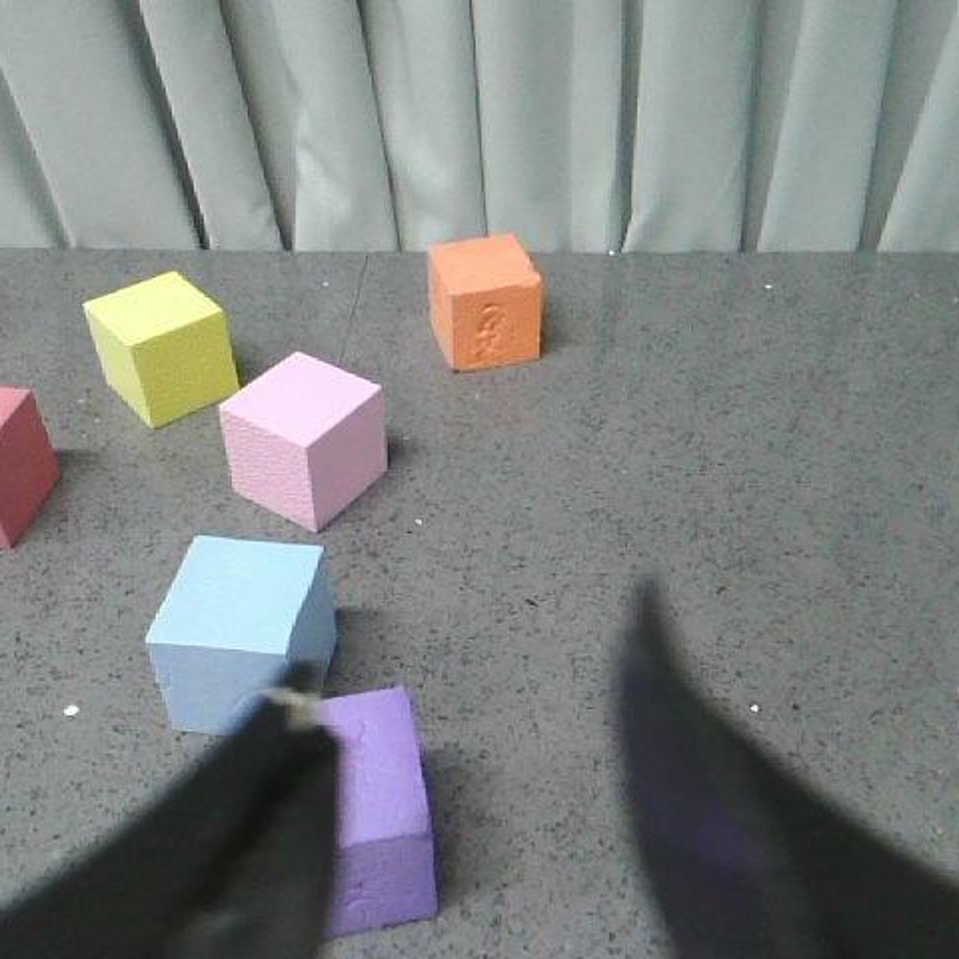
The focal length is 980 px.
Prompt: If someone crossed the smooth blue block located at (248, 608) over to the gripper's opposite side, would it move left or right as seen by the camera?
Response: Right.

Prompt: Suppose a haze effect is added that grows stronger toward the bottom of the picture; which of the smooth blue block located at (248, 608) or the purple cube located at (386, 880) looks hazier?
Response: The purple cube.

